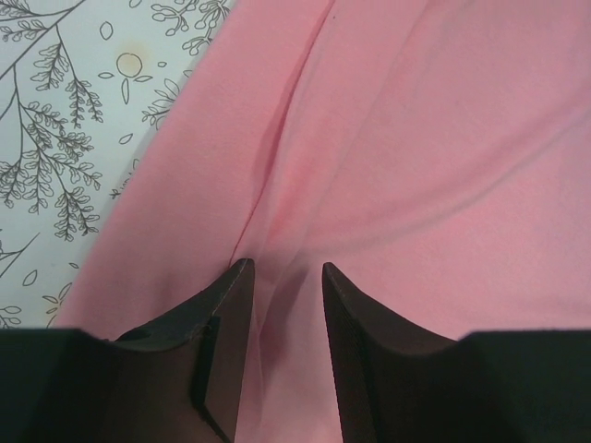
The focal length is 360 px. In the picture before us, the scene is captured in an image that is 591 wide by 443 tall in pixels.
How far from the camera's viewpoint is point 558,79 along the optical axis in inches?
8.26

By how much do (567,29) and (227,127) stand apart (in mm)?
211

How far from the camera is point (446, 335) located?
0.20 meters

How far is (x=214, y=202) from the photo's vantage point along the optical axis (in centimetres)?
15.2

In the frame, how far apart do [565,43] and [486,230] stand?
0.12 meters

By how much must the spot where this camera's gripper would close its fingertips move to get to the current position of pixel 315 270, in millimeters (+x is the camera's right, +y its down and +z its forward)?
(14, 4, 24)

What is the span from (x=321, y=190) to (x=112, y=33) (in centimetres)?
10.4

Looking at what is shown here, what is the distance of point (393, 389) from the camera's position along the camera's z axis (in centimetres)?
5.3

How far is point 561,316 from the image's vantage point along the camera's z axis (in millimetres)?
218

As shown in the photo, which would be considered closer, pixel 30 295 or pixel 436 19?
pixel 30 295

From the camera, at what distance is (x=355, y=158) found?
175 millimetres

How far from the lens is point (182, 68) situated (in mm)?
141

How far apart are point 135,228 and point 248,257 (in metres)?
0.05

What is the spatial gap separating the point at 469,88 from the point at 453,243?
82mm

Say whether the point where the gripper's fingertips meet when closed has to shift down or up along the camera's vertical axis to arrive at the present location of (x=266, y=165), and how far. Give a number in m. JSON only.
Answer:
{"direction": "up", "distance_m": 0.044}

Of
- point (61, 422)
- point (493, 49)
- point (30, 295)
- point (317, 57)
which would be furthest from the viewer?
point (493, 49)

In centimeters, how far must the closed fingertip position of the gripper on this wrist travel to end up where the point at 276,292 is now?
2.3

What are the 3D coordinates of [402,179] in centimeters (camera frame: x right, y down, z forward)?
(5.8, -2.3, 18.3)

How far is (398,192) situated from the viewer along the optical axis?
0.18m

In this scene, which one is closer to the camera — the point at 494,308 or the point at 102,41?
the point at 102,41

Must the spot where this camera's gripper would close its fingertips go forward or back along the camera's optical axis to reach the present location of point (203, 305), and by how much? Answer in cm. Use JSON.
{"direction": "back", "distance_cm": 5.4}

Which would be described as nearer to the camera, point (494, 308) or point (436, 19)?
point (436, 19)

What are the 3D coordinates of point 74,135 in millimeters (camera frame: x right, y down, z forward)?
(-78, -32, 130)

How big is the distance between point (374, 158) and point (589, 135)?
0.510 feet

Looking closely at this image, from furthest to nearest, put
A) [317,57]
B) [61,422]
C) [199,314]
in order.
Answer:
[317,57], [199,314], [61,422]

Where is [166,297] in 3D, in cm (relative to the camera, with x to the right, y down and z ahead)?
(-4.9, 3.0, 14.7)

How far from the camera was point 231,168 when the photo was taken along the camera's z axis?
0.504 ft
